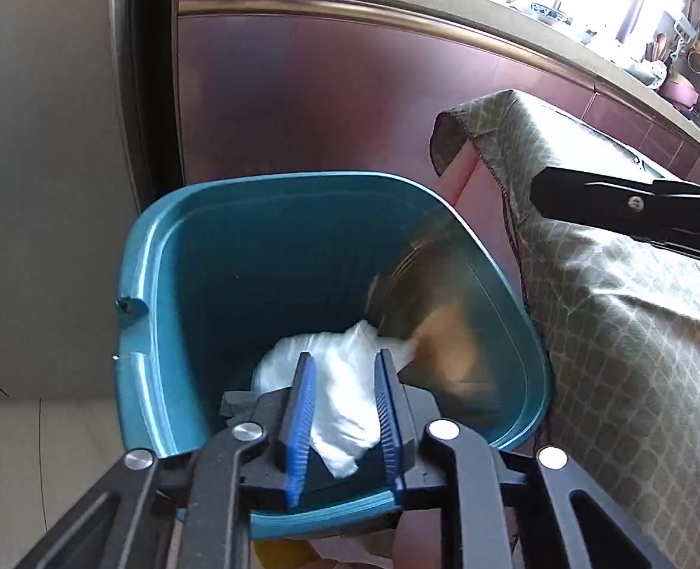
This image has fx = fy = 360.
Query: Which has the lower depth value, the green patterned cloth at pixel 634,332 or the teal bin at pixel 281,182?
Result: the green patterned cloth
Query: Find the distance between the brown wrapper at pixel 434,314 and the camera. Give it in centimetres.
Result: 24.3 centimetres
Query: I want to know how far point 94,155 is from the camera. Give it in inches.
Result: 11.0 inches
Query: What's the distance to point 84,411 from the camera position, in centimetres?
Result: 66.1 centimetres
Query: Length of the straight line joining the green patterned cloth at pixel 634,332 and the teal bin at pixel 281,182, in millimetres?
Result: 207 millimetres
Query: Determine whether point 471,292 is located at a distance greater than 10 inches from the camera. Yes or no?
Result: no
